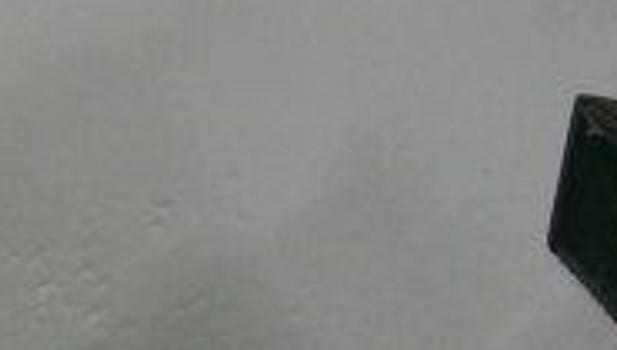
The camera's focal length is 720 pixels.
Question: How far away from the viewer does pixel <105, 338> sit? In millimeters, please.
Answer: Maybe 137 mm.

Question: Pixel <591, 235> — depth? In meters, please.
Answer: The depth is 0.100 m.

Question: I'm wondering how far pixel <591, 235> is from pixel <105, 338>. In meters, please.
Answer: My estimate is 0.088 m.

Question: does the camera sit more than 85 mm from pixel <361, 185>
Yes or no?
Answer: yes

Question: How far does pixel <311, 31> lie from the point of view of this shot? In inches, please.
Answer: Pixel <311, 31> sits about 7.0 in away.

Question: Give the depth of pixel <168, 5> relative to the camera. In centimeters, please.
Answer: Looks like 17.6 cm.

